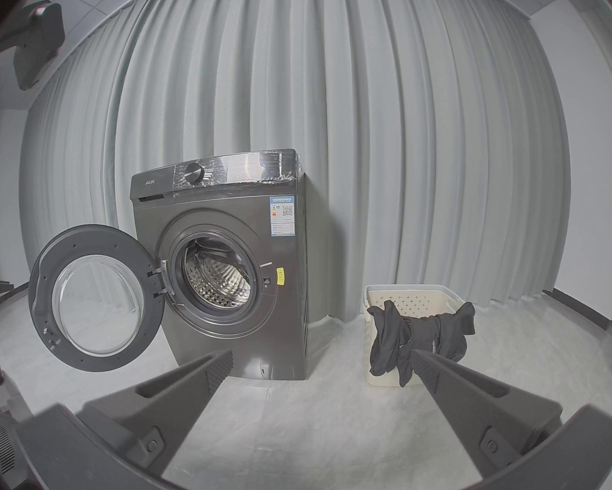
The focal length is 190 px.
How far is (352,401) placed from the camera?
0.569 meters

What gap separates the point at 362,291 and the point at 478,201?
0.887 m

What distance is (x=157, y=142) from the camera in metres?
0.871

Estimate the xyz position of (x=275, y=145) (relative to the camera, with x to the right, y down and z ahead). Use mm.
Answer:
(-158, -500, 905)

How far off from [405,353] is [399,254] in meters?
0.594

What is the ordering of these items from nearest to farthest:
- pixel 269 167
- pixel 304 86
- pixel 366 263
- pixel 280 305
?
pixel 269 167
pixel 280 305
pixel 304 86
pixel 366 263

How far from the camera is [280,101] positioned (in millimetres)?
856

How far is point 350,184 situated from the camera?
34.90 inches

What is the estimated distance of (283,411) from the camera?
1.784 feet

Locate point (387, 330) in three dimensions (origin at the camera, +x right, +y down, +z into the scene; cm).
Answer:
(23.5, 24.8, 49.7)

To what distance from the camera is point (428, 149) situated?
811 mm

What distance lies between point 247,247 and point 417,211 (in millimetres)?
858

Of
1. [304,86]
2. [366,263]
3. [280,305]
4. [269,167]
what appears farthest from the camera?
[366,263]

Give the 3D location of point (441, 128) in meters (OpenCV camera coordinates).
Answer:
(0.733, -0.655, 0.823)

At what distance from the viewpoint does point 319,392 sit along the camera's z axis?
24.61 inches

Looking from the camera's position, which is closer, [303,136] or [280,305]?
[280,305]

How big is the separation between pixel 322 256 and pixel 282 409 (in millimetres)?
728

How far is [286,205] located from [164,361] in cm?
96.9

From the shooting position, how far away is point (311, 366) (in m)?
0.764

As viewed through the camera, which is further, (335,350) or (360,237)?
(360,237)

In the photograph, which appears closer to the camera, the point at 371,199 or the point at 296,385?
the point at 296,385

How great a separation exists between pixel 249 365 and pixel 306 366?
0.751 feet

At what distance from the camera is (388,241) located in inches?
37.15
